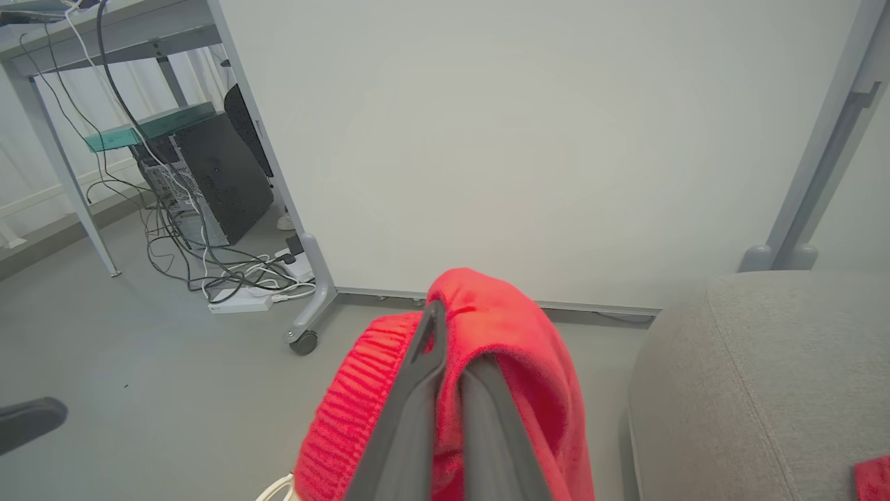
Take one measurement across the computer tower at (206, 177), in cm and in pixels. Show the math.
Physical size ≈ 47.0 cm
Opposite edges: (175, 130), (243, 233)
Size in the image = √((243 - 175)² + (233 - 130)²) = 123 px
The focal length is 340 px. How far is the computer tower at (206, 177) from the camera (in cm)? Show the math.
Distance from the camera = focal length × physical size / size in the image = 340 × 47.0 / 123 = 129.9 cm
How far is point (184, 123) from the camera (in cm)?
125.3
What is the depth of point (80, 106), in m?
1.532
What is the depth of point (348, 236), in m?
0.826
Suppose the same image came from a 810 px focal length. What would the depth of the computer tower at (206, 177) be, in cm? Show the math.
Distance from the camera = focal length × physical size / size in the image = 810 × 47.0 / 123 = 309.5 cm
